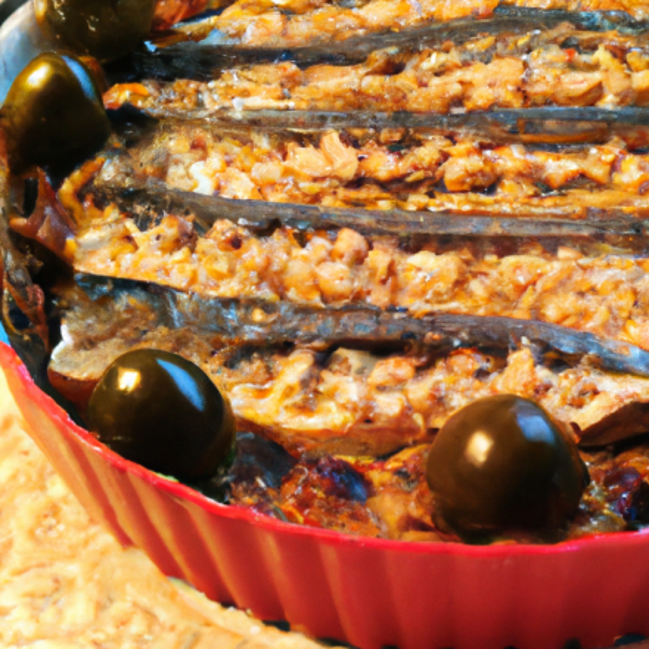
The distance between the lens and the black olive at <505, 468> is 18 centimetres.
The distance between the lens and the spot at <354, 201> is 23 centimetres.
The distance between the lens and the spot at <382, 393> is 21 centimetres.
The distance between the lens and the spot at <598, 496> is 20 centimetres.
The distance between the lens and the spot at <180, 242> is 23 centimetres.
